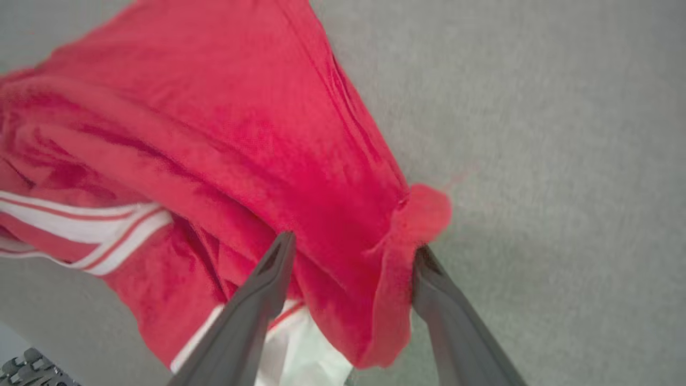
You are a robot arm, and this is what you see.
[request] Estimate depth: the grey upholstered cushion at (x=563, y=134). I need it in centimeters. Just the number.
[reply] 17.9
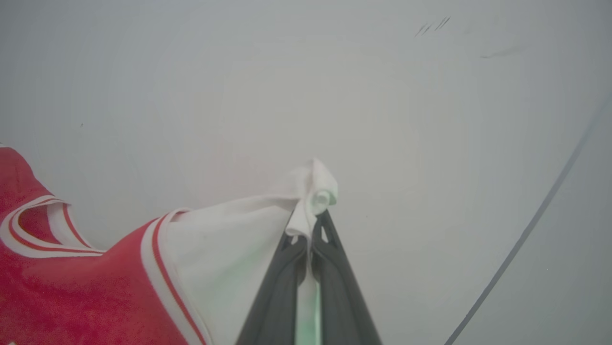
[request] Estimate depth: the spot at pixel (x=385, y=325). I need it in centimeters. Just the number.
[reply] 43.3
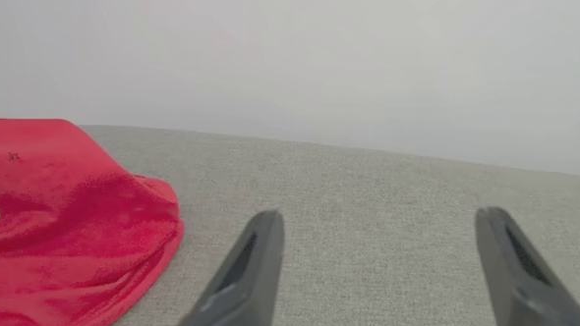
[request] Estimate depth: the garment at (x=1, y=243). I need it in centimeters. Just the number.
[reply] 27.5
